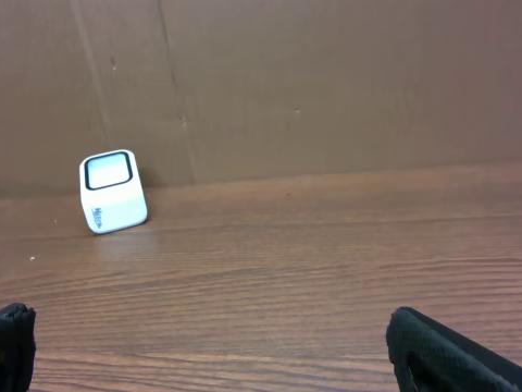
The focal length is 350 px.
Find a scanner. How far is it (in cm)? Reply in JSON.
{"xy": [111, 191], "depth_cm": 51.9}
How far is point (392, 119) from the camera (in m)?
0.556
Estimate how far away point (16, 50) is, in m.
0.602
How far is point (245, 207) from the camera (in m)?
0.542
